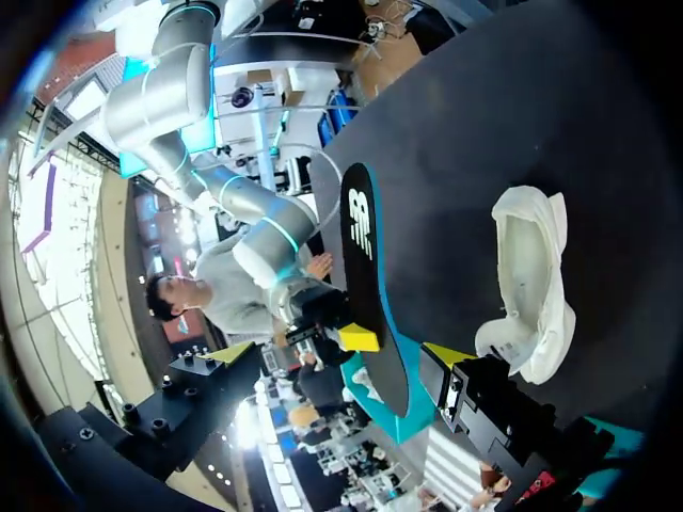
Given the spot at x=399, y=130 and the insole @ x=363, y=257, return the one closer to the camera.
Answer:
the insole @ x=363, y=257
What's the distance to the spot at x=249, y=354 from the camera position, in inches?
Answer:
approximately 3.8 inches
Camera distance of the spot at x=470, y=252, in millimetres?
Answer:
approximately 355 millimetres
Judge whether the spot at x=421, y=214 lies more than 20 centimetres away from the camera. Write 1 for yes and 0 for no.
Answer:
1
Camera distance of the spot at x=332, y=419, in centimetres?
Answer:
approximately 399.5 centimetres
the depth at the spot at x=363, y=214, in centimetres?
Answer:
approximately 17.2 centimetres
